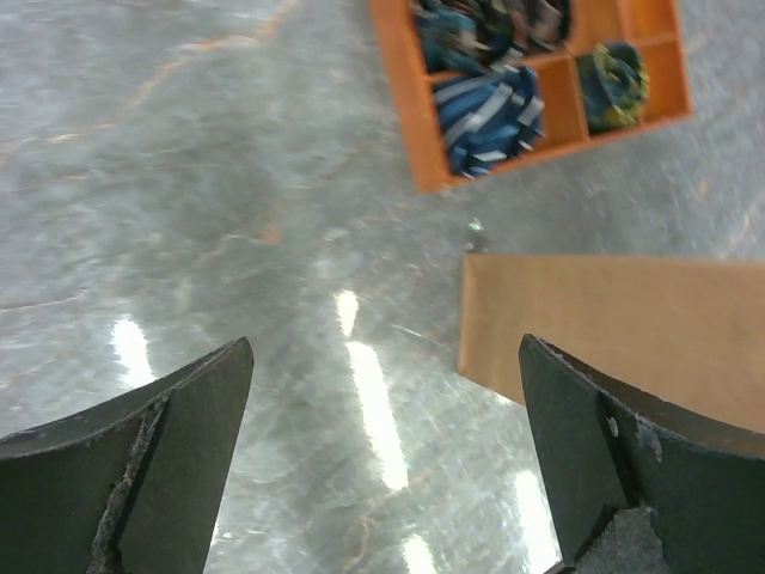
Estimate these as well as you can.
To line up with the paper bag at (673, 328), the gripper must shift right.
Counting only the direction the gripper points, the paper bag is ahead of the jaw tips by 3 inches.
